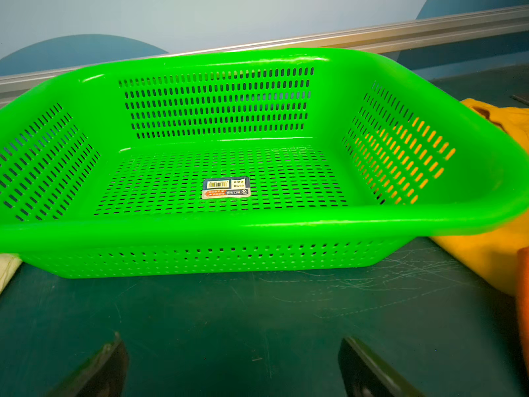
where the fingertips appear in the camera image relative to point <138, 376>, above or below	above
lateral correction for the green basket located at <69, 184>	left
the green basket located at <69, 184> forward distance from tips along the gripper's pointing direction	15.2 cm
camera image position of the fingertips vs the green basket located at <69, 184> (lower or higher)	lower
